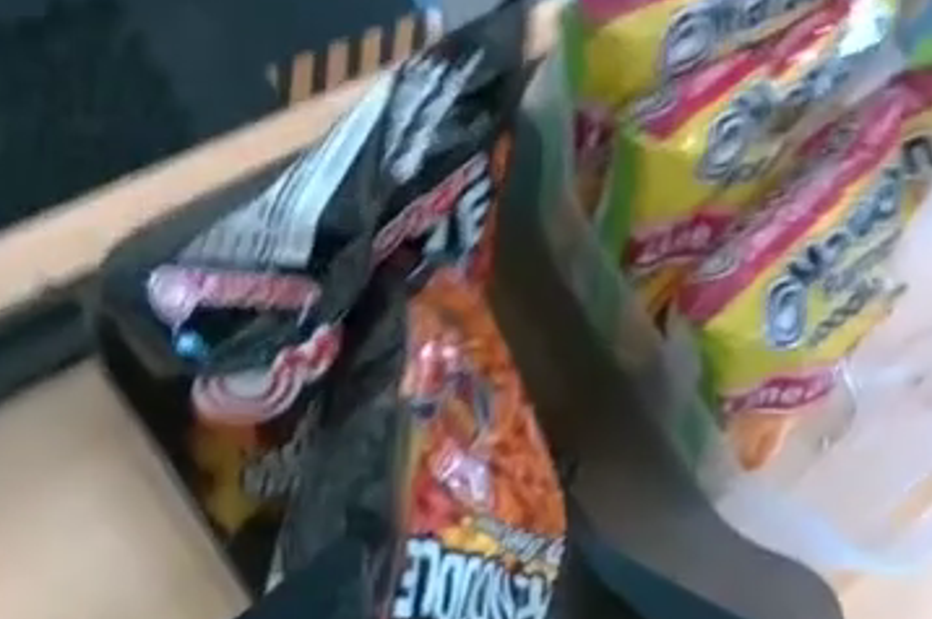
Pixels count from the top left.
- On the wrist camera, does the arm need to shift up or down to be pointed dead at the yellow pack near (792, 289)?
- up
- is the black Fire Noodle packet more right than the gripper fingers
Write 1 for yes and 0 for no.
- 0
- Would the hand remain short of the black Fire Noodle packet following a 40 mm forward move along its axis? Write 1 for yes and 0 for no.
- 1
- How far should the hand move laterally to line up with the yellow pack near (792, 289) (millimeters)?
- right: 110 mm
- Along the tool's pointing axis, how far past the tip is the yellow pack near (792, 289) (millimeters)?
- 152 mm
